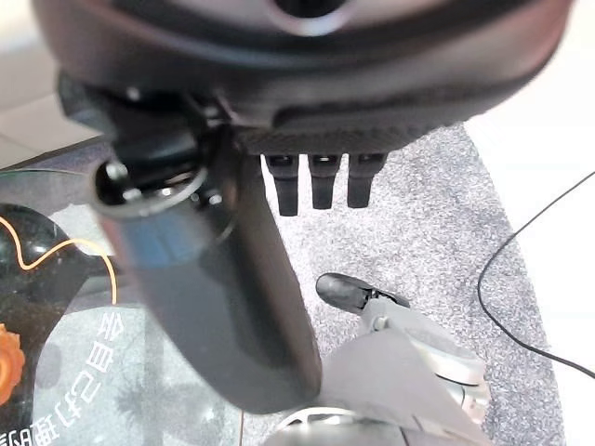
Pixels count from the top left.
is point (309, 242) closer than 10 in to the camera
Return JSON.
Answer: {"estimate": false}
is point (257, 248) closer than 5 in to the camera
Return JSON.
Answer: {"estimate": true}
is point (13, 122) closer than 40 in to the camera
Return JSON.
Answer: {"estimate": true}
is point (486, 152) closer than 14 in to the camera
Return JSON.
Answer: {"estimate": false}
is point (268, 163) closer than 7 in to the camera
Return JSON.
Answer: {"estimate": true}
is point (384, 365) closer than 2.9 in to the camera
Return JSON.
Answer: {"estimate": false}
